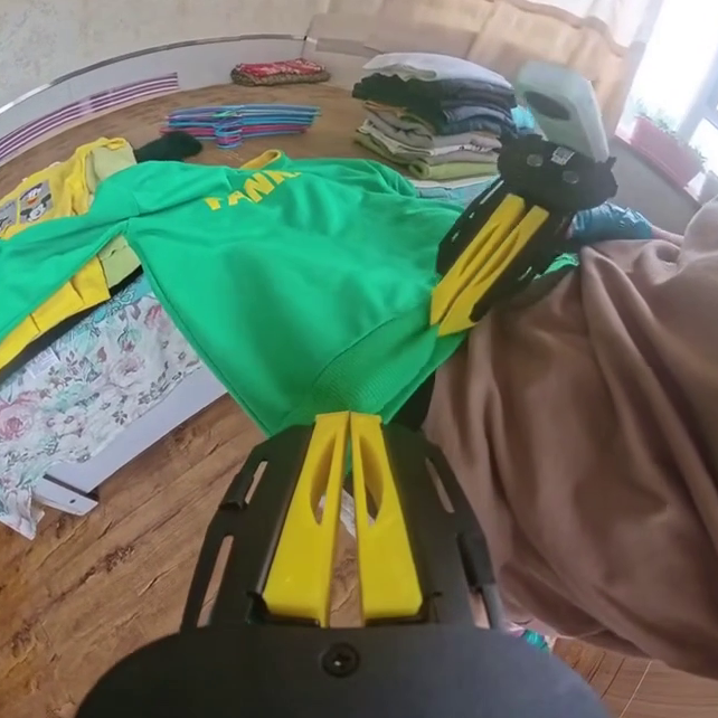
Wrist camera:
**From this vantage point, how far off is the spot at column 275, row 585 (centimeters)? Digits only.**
5.6

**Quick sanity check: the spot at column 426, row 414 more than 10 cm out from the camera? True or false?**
True.

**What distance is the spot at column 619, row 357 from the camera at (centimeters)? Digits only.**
15.4

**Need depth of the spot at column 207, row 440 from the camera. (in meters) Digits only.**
0.837

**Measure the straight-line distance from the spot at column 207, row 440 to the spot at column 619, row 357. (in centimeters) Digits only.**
94.1

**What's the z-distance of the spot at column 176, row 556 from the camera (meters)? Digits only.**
0.629

